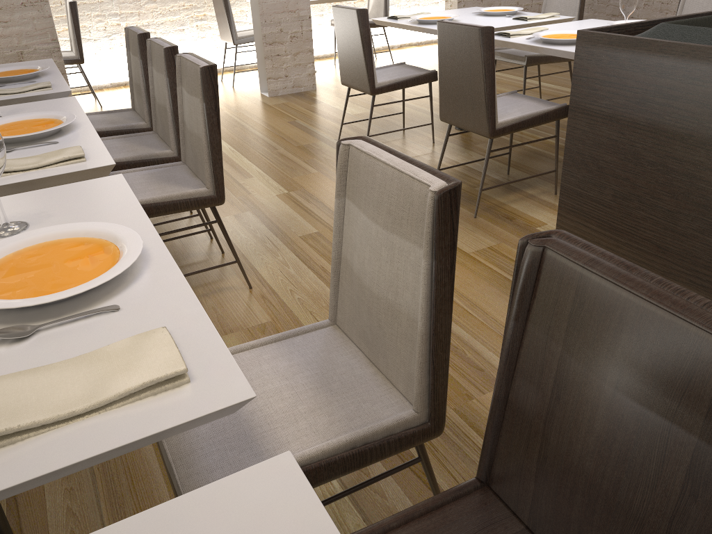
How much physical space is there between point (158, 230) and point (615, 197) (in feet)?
7.03

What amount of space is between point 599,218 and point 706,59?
622 mm

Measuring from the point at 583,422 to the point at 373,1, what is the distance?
21.8 feet

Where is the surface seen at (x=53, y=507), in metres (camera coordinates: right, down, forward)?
(-0.78, 0.69, 1.59)

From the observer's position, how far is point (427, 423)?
1.18m

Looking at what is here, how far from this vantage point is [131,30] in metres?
3.24

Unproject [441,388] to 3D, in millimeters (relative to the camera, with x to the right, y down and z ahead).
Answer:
(160, 277, 1159)

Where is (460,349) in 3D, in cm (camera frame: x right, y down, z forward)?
(36, 37, 211)

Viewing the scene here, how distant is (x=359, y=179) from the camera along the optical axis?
1.25 metres

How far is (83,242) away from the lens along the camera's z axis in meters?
1.18

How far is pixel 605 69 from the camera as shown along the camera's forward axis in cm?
192

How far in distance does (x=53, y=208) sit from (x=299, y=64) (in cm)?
457

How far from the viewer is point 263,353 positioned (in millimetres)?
1358

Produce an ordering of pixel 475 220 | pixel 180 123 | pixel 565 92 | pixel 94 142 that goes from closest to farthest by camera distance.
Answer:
pixel 94 142 → pixel 180 123 → pixel 475 220 → pixel 565 92

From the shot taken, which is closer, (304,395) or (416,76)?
(304,395)

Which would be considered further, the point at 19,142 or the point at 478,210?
the point at 478,210

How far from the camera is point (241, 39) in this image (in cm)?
598

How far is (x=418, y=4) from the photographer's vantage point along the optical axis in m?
7.72

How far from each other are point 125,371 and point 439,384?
0.58 meters

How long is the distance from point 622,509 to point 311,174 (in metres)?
3.13

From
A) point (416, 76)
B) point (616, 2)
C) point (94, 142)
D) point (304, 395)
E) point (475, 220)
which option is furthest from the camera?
point (616, 2)

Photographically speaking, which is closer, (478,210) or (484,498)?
(484,498)

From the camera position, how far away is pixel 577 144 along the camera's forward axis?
2097 mm
